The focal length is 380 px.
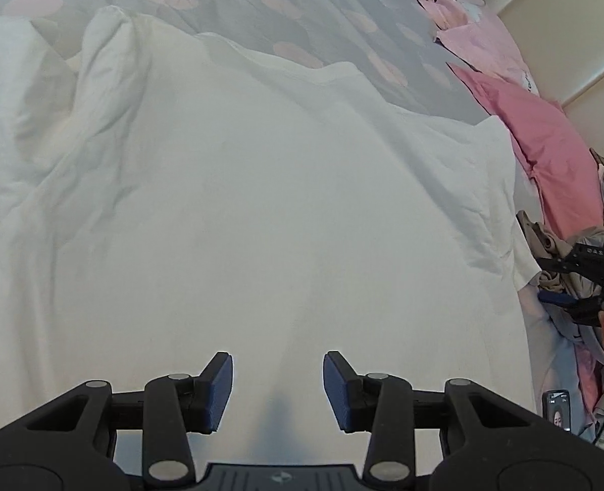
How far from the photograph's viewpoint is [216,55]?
0.334m

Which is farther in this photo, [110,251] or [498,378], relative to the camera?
[498,378]

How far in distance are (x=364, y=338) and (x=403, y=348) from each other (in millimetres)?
40

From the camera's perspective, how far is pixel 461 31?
2.668 feet

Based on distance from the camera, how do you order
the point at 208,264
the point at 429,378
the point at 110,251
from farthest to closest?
the point at 429,378
the point at 208,264
the point at 110,251

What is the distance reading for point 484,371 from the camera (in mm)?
336

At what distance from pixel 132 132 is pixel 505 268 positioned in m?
0.412

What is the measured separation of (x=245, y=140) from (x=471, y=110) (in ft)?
1.764

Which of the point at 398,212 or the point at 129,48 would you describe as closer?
the point at 129,48

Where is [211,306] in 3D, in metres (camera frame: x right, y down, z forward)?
(-0.058, 0.039, 0.235)

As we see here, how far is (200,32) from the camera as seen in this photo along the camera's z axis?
0.371 m

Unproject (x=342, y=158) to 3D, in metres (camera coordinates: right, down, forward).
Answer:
(0.041, -0.087, 0.369)

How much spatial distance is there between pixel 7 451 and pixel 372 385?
9.4 cm

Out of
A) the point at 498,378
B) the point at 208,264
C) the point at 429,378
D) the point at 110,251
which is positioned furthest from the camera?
the point at 498,378

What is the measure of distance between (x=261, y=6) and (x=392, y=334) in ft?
1.544

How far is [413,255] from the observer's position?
0.353 metres

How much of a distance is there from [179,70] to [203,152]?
0.090 meters

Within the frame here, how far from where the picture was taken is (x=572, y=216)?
0.588 meters

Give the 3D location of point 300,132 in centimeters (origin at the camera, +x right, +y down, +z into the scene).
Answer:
(-0.1, -11.1, 35.6)

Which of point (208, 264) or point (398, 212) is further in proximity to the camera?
point (398, 212)

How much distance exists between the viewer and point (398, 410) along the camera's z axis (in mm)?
81

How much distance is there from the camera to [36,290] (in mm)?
171

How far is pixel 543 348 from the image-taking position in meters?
0.427
